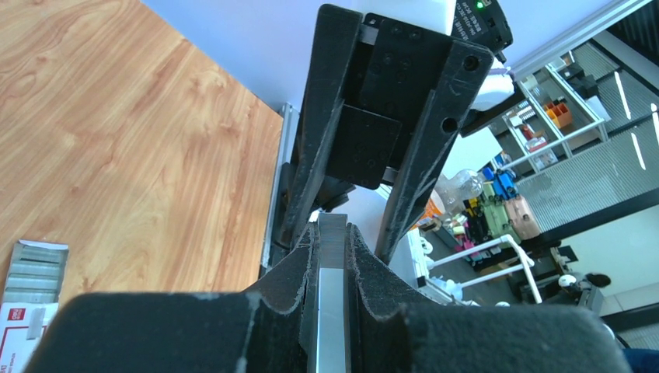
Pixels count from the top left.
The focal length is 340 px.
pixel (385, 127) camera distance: 19 cm
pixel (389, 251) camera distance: 15 cm
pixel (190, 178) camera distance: 50 cm
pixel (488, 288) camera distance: 354 cm
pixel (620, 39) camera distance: 425 cm
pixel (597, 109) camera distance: 409 cm
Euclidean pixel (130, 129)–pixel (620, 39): 576 cm
